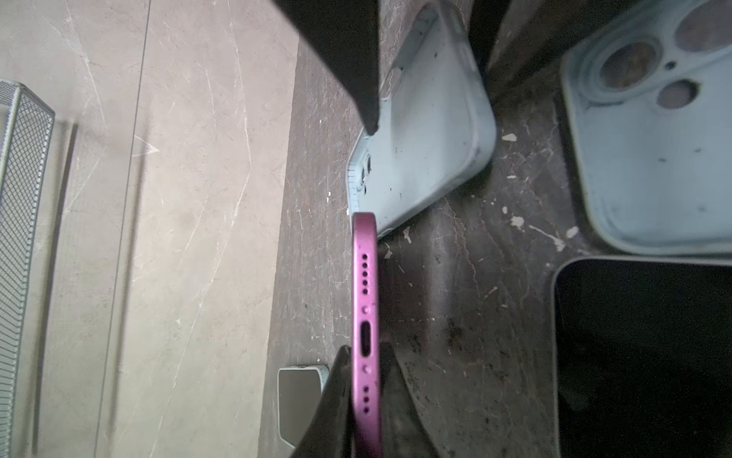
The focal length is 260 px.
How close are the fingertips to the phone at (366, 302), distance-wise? 3.4 centimeters, roughly.
